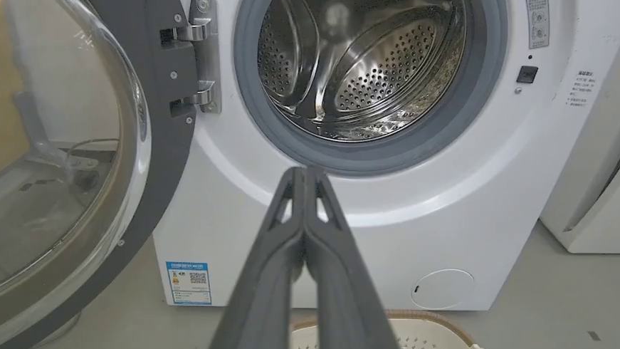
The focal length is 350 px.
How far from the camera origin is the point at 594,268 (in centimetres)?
81.9

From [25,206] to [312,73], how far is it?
0.620 meters

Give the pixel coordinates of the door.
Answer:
(159,144)

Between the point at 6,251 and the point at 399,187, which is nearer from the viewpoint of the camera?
the point at 6,251

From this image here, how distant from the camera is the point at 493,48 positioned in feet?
1.370

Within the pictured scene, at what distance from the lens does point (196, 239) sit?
0.551m

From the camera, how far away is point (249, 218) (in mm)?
528

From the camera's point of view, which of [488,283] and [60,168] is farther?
[488,283]

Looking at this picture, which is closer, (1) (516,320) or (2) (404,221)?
(2) (404,221)

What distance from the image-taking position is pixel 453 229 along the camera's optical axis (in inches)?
21.77

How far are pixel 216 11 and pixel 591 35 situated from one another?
0.445 m

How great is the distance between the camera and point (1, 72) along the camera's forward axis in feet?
0.818

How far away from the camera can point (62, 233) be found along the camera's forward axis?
0.321 m

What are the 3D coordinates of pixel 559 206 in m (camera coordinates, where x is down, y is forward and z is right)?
(0.081, 0.872, 0.633)

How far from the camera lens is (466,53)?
1.470 feet

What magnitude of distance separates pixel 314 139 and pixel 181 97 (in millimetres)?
206

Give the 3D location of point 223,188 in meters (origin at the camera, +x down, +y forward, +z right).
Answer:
(0.020, 0.498, -0.125)

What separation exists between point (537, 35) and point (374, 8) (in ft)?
1.291
